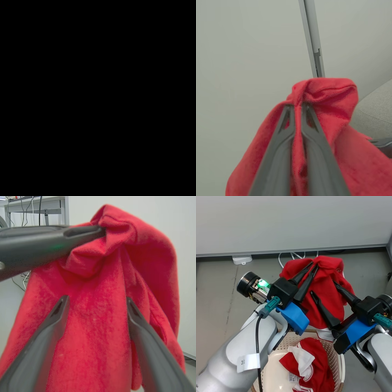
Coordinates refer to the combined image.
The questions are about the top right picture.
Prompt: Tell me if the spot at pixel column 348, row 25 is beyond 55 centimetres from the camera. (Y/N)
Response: Y.

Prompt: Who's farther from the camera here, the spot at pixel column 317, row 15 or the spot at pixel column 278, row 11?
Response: The spot at pixel column 317, row 15.

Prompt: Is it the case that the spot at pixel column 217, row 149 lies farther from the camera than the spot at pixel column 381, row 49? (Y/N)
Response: N.

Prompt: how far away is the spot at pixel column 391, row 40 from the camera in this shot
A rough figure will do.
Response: 105 centimetres.

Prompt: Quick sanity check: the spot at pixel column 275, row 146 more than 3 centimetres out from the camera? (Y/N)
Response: Y.

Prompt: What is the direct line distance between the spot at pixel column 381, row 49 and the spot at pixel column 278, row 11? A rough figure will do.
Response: 74 centimetres.

